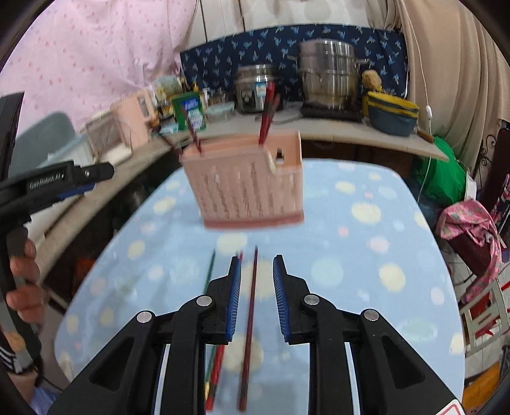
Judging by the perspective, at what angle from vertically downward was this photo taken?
Roughly 53°.
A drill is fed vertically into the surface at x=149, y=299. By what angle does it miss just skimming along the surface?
Roughly 90°.
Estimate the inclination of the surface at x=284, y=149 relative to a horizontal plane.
Roughly 88°.
